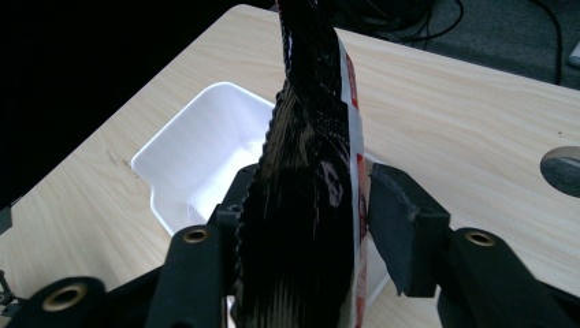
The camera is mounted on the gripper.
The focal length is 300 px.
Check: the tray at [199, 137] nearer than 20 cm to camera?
No.
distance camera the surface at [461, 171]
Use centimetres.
Approx. 27.0 cm.
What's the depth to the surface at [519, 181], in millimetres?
Approx. 251 mm.
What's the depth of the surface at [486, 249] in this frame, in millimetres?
Approx. 62 mm.
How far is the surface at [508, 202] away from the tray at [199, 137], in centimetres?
Approx. 29.1 cm.
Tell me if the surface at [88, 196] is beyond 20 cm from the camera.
Yes.
